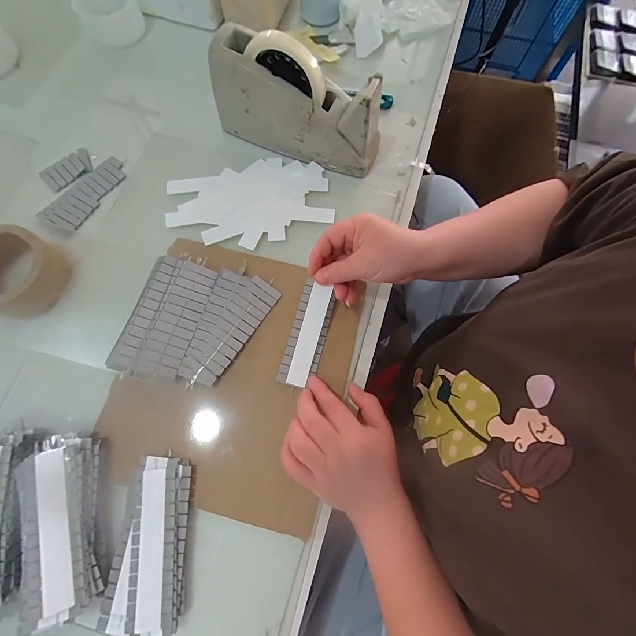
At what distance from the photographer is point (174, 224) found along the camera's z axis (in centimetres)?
41.1

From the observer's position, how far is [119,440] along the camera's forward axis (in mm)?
334

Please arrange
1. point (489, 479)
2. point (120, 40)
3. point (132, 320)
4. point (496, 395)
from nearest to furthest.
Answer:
1. point (489, 479)
2. point (496, 395)
3. point (132, 320)
4. point (120, 40)

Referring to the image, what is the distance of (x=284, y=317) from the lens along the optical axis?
375 millimetres

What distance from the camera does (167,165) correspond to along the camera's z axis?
442 mm

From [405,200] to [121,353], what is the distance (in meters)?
0.382

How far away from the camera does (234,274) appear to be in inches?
15.01

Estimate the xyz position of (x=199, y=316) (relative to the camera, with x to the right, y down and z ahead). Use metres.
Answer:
(-0.130, -0.002, 0.361)

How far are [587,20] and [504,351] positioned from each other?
152.6 centimetres

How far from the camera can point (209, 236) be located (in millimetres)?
408

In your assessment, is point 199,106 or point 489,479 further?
point 199,106

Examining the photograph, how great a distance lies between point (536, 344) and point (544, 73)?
173.0 cm

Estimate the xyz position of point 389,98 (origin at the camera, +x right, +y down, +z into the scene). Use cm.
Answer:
(10.3, -31.7, 47.4)

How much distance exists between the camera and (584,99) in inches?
40.14

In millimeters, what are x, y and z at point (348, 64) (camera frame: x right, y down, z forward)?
(47, -389, 505)

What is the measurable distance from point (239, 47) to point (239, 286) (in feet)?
0.941

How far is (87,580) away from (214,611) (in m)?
0.112

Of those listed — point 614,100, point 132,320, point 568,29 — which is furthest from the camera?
point 568,29

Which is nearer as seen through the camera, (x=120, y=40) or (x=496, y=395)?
(x=496, y=395)

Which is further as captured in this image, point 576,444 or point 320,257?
point 320,257

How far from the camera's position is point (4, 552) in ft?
0.928

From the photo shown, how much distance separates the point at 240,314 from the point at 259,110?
0.256 m

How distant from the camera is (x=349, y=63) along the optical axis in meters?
0.505
